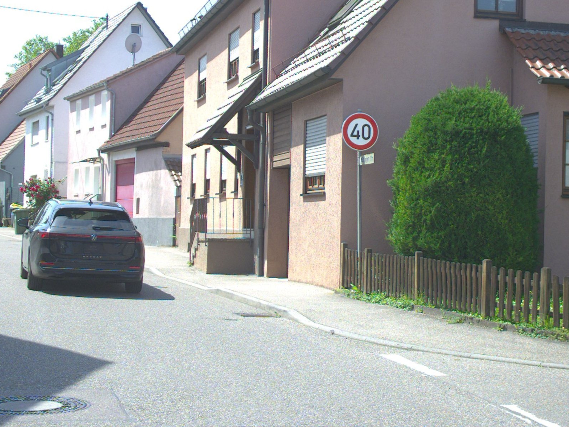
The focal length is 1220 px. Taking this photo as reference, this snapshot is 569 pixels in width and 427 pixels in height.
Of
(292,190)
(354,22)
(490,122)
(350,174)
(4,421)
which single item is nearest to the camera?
(4,421)

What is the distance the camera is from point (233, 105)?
29.6 metres

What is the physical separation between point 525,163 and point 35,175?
154 feet

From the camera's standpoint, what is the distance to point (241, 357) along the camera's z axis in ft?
40.3

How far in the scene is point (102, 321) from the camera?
49.2ft

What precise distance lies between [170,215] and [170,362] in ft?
94.6

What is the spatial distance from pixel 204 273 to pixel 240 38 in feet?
21.5

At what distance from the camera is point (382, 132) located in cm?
1920

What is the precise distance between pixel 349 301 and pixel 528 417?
9.31 metres

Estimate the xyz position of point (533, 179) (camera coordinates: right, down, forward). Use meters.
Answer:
(3.59, -0.48, 17.60)

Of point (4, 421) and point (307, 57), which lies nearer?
point (4, 421)

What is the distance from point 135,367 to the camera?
11106mm

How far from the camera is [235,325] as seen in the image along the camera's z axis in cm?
1548

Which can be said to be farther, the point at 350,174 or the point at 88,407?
the point at 350,174

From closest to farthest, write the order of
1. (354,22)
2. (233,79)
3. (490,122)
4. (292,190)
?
(490,122) → (354,22) → (292,190) → (233,79)

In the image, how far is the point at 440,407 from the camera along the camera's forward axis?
9528 millimetres

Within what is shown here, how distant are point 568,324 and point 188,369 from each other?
5020 mm

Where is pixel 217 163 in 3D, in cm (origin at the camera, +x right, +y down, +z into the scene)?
(-177, -130, 3221)

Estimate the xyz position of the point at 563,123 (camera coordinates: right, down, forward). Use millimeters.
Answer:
(4359, -1400, 19071)

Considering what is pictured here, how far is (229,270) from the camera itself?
25304mm

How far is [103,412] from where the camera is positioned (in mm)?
8696

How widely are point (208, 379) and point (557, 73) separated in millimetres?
10208

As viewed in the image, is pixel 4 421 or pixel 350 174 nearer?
pixel 4 421
